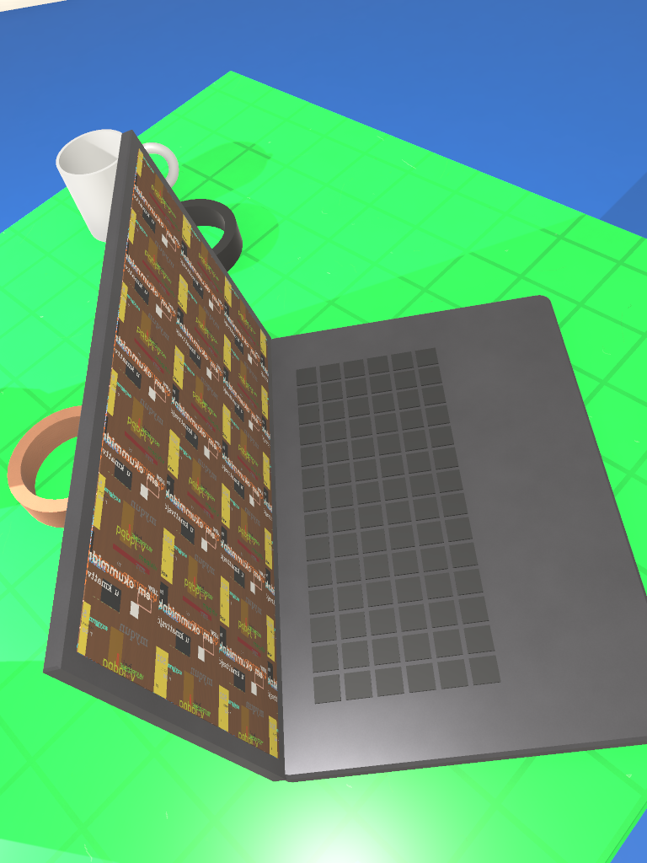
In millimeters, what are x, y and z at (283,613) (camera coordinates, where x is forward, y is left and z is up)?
(515, 26, -118)

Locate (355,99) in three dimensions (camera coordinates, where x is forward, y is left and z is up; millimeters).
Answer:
(2033, -83, 849)

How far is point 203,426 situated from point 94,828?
0.807 feet

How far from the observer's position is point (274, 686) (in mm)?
475

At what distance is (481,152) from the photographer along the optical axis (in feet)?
5.99

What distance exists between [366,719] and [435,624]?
0.231ft

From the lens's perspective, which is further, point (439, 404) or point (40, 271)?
point (40, 271)

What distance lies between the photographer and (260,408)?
58.6 cm

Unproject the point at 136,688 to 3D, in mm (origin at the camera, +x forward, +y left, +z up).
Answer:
(339, 80, -110)

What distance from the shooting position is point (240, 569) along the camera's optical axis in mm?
474

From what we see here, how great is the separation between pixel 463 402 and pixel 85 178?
405 millimetres

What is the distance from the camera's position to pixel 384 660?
485 mm

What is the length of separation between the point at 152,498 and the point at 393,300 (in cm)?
34.6

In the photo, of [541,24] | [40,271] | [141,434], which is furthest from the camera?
[541,24]

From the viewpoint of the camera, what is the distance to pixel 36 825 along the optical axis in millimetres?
476

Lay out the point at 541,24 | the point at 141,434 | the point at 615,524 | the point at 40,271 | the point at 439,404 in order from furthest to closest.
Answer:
the point at 541,24 → the point at 40,271 → the point at 439,404 → the point at 615,524 → the point at 141,434

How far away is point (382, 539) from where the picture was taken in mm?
532

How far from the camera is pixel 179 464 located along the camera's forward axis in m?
0.43

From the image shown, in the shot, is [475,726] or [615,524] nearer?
[475,726]

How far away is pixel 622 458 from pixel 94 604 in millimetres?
380

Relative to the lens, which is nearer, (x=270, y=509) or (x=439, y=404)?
(x=270, y=509)

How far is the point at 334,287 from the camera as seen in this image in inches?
27.41

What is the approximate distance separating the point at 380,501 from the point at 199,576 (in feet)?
0.56
